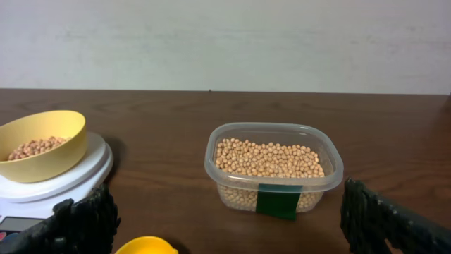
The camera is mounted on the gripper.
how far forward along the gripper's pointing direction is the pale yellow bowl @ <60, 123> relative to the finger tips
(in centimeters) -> 23.8
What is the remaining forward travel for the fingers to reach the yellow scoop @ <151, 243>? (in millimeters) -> 81
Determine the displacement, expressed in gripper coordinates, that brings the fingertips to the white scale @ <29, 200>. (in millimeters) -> left: 234; down: 123; forward: 137
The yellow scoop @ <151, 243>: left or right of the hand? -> left
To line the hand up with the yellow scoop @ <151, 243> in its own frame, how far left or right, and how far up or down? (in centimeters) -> left: 7.1; down: 12.5
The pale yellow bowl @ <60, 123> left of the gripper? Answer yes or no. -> Yes.
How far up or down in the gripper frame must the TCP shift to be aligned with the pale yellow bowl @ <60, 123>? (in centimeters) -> down: 6.7
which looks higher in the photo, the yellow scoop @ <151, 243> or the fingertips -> The fingertips.
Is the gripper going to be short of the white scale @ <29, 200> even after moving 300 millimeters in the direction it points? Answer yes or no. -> No.
